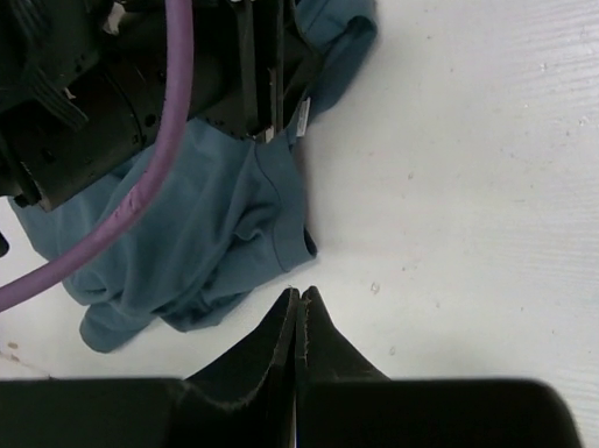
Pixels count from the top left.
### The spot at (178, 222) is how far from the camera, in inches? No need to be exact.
15

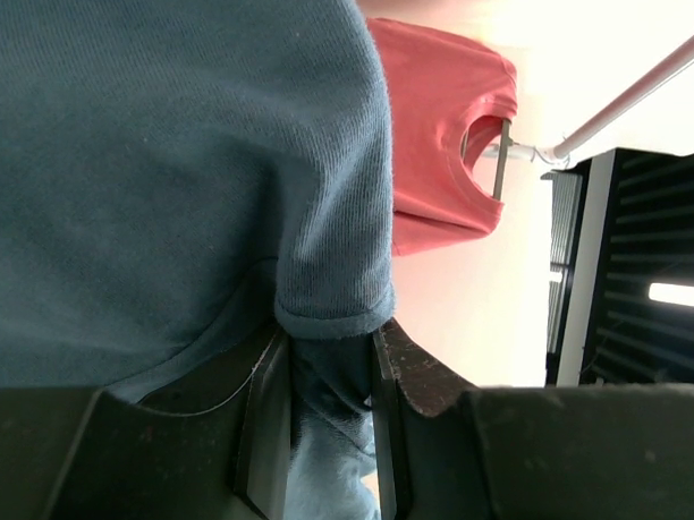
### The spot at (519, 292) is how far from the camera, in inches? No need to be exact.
31

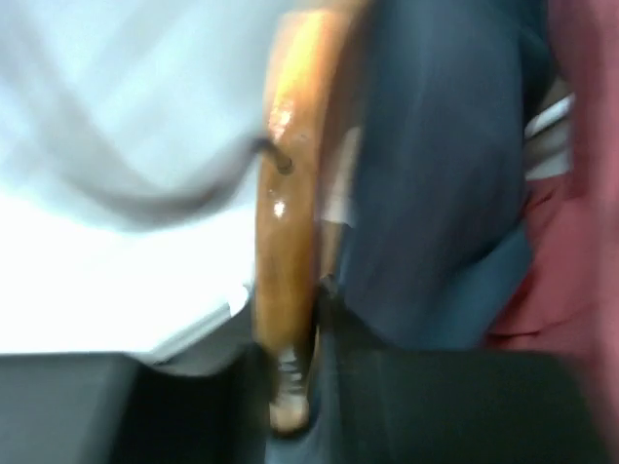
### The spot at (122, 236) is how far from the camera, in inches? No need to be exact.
18

